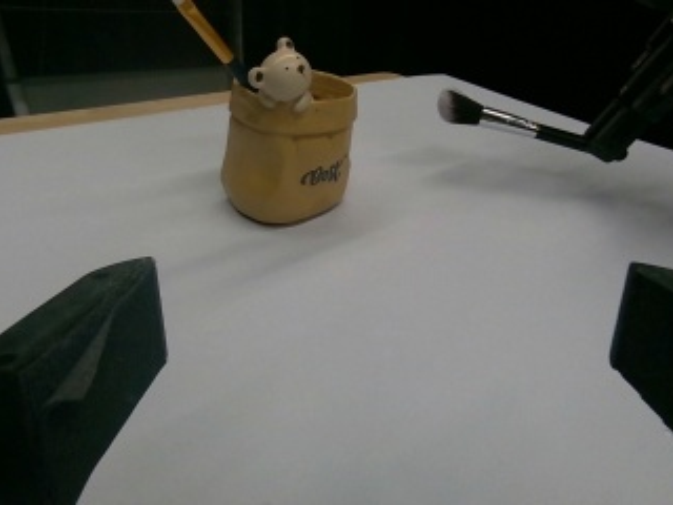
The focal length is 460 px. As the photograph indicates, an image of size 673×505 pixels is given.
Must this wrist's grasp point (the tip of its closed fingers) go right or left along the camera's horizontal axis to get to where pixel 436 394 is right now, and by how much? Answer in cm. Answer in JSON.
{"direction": "right", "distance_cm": 3.1}

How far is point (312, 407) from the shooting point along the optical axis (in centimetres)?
18.1

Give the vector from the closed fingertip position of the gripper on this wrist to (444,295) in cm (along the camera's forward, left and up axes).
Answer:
(13.3, -4.8, -1.6)

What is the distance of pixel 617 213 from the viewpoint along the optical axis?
13.80 inches

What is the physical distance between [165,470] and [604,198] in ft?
1.218

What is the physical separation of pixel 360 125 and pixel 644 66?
0.783 ft

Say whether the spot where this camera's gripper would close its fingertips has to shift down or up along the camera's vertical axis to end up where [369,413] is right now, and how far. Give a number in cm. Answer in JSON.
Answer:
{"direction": "down", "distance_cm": 5.6}

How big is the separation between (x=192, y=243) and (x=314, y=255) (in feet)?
0.232

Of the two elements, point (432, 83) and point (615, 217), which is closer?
point (615, 217)

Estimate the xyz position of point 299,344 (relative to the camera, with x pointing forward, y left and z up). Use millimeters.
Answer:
(208, 17, -42)

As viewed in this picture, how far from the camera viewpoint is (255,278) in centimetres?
24.4

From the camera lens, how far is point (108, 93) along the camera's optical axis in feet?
5.229

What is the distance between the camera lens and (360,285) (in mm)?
247

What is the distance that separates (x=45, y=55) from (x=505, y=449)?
174.2 centimetres

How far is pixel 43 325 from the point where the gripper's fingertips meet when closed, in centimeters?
7.2

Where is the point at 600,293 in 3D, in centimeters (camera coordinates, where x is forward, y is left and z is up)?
(26.1, -15.3, -2.4)

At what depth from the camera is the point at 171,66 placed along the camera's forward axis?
1688 mm

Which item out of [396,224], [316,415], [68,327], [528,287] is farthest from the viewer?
[396,224]

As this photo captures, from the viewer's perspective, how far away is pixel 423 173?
37.4cm

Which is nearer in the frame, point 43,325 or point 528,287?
point 43,325

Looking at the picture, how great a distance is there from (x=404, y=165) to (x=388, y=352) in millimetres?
217

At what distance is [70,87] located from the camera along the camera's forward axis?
1515 millimetres

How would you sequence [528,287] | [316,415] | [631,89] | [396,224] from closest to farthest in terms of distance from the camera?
[316,415] < [528,287] < [396,224] < [631,89]

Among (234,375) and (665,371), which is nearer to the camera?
(665,371)

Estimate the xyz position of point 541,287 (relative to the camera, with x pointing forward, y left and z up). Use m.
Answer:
(0.261, -0.118, -0.020)

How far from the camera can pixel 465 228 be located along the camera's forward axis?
1.009 feet
